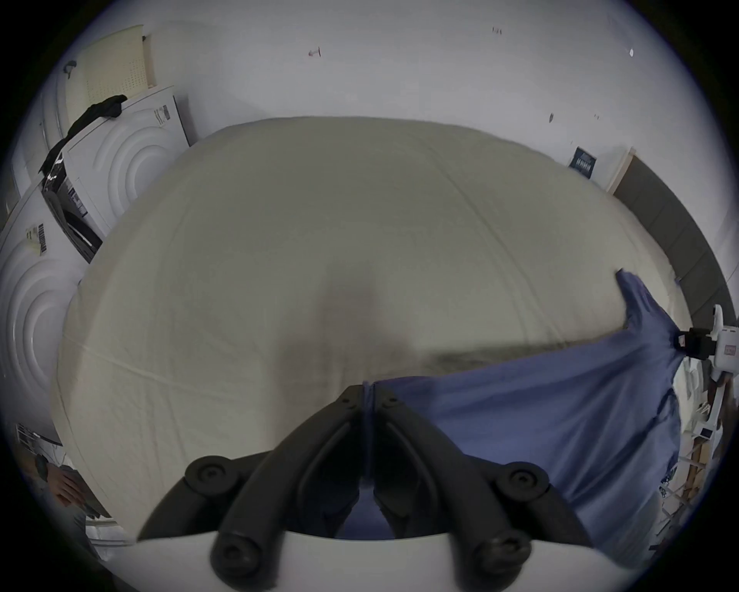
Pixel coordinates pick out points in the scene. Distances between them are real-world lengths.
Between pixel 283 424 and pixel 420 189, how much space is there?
322mm

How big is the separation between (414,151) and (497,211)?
22.4 cm

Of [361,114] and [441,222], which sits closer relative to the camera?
[441,222]

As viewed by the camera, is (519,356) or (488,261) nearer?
(519,356)

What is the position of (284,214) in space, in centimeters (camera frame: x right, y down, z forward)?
(-10.7, -10.3, 24.9)

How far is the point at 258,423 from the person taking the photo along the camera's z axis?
5.18 inches

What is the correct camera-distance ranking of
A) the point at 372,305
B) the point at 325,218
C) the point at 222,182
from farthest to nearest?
the point at 222,182 → the point at 325,218 → the point at 372,305

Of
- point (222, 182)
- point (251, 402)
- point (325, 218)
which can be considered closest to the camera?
point (251, 402)

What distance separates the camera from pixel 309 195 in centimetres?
27.1

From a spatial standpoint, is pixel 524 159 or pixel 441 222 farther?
pixel 524 159

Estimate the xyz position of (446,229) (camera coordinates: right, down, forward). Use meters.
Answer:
(0.090, -0.080, 0.242)

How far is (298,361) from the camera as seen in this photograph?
0.158 meters

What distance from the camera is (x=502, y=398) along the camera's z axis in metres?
0.146

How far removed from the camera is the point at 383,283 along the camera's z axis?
7.80 inches

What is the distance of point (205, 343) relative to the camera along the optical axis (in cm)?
15.9

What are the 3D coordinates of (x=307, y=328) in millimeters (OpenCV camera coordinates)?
(-51, 26, 173)

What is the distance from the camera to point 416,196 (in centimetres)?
27.6

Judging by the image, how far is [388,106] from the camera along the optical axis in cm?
61.6

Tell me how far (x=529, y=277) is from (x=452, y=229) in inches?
4.30

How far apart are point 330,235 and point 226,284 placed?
12.3 centimetres

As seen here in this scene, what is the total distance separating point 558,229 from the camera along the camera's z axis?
0.274 metres

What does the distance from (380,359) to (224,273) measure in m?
0.182

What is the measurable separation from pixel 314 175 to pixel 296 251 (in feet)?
0.558
